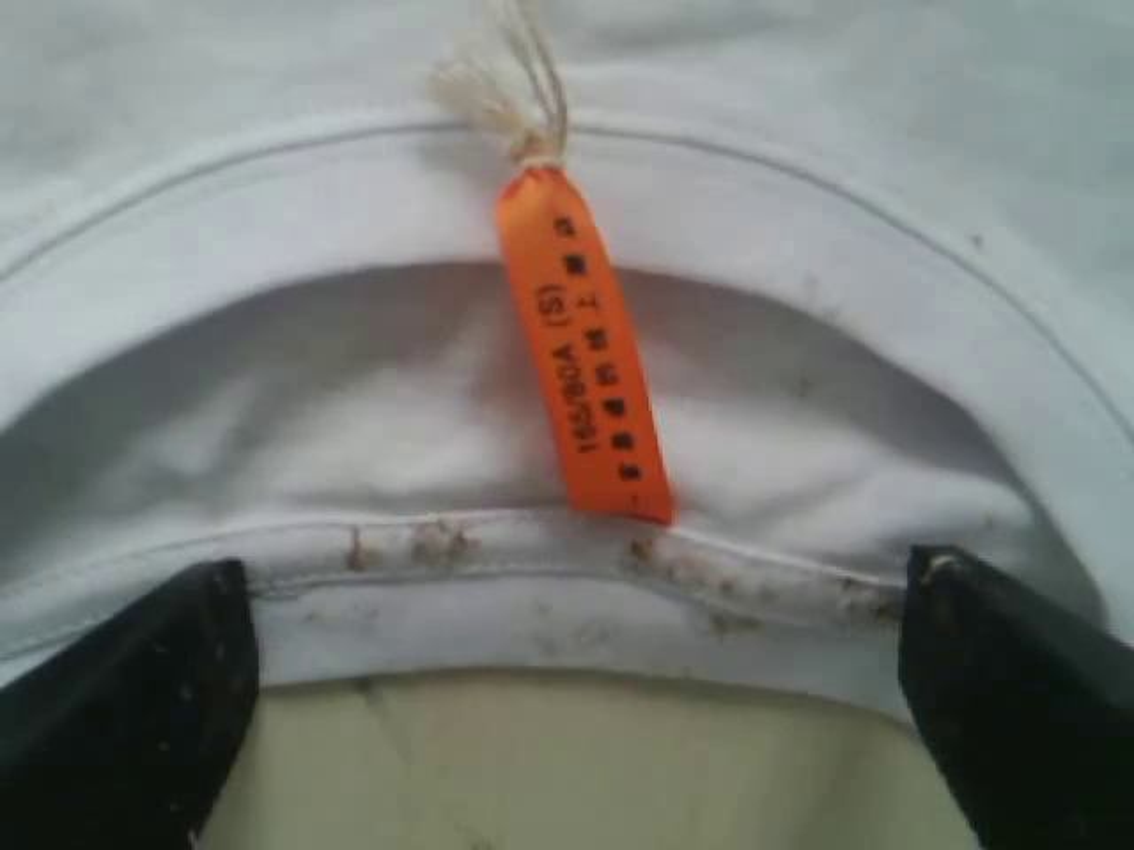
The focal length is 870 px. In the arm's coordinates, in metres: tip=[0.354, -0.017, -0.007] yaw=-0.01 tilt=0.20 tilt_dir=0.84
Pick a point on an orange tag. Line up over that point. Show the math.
Orange tag: pixel (564, 284)
Where the gripper would land: (566, 590)
Offset right in the image ≈ -0.002 m
Offset up in the image ≈ 0.046 m
Image right, in the arm's axes = (cos(yaw), sin(yaw)) = (cos(-0.01), sin(-0.01)) = (1.000, -0.010)
Image up, in the arm's axes = (-sin(yaw), cos(yaw)) = (0.010, 1.000)
Move = offset right × image right + offset up × image up = -0.002 × (1.000, -0.010) + 0.046 × (0.010, 1.000) = (-0.002, 0.046) m
New position = tip + move = (0.354, -0.017) + (-0.002, 0.046) = (0.352, 0.029) m
Length of the move = √((-0.002)² + 0.046²) = 0.046 m
Lined up before the move (within 0.02 m)? 0.046 ≥ 0.02, so no
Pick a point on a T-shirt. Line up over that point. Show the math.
T-shirt: pixel (860, 202)
Where the gripper would land: (566, 590)
Offset right in the image ≈ 0.042 m
Offset up in the image ≈ 0.056 m
Image right, in the arm's axes = (cos(yaw), sin(yaw)) = (cos(-0.01), sin(-0.01)) = (1.000, -0.010)
Image up, in the arm's axes = (-sin(yaw), cos(yaw)) = (0.010, 1.000)
Move = offset right × image right + offset up × image up = 0.042 × (1.000, -0.010) + 0.056 × (0.010, 1.000) = (0.043, 0.056) m
New position = tip + move = (0.354, -0.017) + (0.043, 0.056) = (0.397, 0.039) m
Length of the move = √(0.043² + 0.056²) = 0.071 m
Lined up before the move (within 0.02 m)? 0.071 ≥ 0.02, so no
